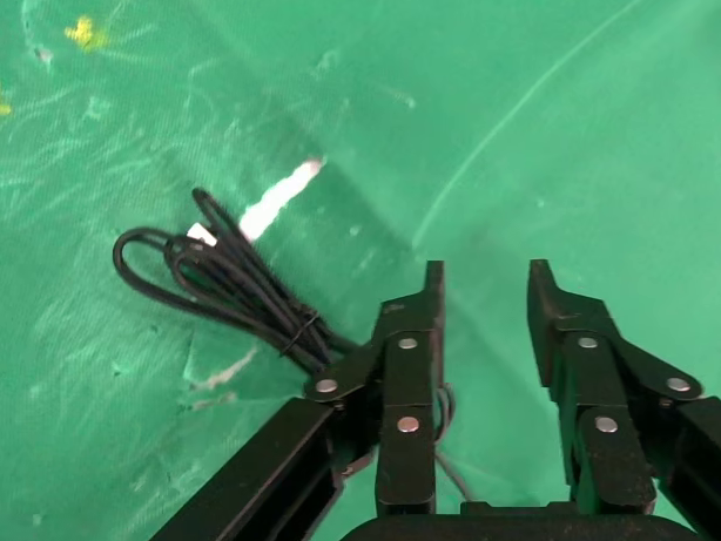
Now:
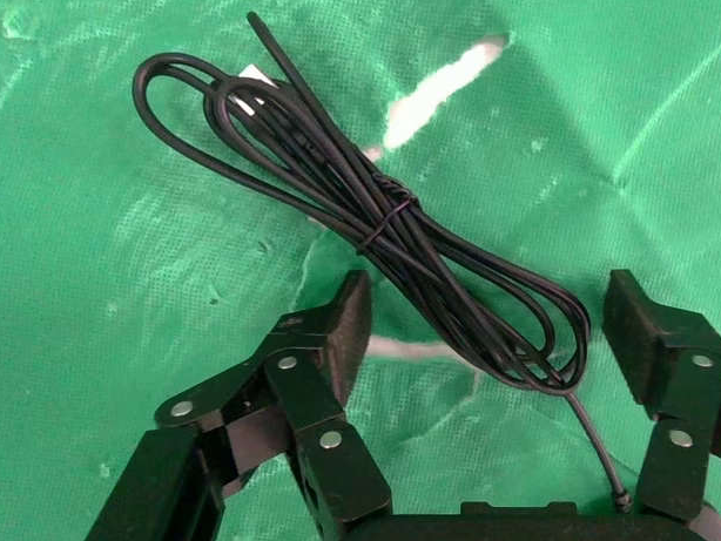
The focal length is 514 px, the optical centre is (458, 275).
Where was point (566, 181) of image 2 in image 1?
[378, 254]
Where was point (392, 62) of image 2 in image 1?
[242, 183]
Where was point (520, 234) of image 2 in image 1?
[349, 296]
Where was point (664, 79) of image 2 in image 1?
[441, 174]
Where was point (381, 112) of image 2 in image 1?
[235, 219]
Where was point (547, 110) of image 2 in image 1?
[359, 205]
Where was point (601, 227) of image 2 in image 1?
[409, 284]
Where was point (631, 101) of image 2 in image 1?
[419, 192]
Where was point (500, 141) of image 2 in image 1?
[327, 230]
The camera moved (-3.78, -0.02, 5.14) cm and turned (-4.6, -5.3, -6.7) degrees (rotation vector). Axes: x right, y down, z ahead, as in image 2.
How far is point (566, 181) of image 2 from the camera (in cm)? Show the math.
Match in image 1: (378, 254)
Lens distortion: small
With the camera's turn undone = (378, 254) rotated by (4.6, 5.3, 6.7) degrees = (431, 206)
Shift in x = 431 - 566 = -135 px
Pixels from centre = 431 - 458 = -27 px
Depth = (focal length × move right - pixels from centre × move ahead) / shift = (514 × (-3.78) - (-27) × 5.14) / (-135) = (-1942.92 - (-138.78)) / (-135) = -1804.14 / (-135) = 13.4 cm
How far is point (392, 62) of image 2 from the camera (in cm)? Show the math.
Match in image 1: (242, 183)
Lens distortion: small
With the camera's turn undone = (242, 183) rotated by (4.6, 5.3, 6.7) degrees = (307, 122)
Shift in x = 307 - 392 = -85 px
Pixels from centre = 307 - 458 = -151 px
Depth = (focal length × move right - pixels from centre × move ahead) / shift = (514 × (-3.78) - (-151) × 5.14) / (-85) = (-1942.92 - (-776.14)) / (-85) = -1166.78 / (-85) = 13.7 cm
